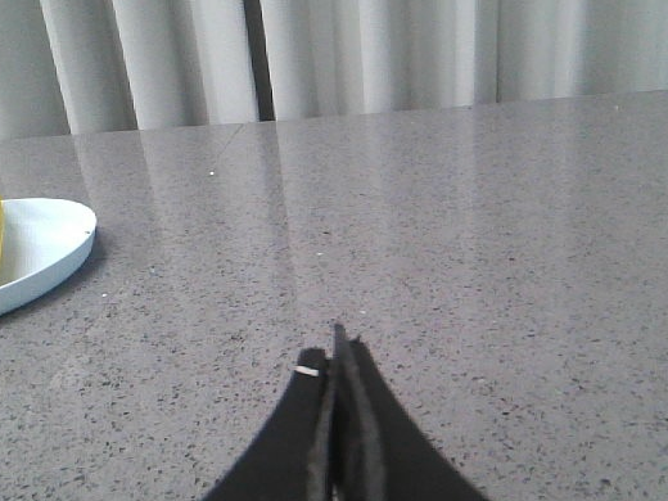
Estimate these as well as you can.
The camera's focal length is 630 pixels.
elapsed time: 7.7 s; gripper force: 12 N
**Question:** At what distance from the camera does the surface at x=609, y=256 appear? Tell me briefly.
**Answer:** About 36.9 cm.

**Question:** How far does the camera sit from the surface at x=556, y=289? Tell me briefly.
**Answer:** About 33.9 cm from the camera.

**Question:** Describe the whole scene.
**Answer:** A wide, speckled grey surface fills most of the view, with pale vertical folds or panels behind it. A light-coloured dish with something yellow on it is partly visible at the left edge. Dark gripper parts reach in from the bottom.

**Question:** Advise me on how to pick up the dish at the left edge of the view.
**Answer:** Grip it gently by the rim and keep it level so that whatever is on it doesn't slide off.

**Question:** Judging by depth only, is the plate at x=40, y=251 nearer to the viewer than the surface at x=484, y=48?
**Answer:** yes

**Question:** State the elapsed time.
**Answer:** 7.7 s

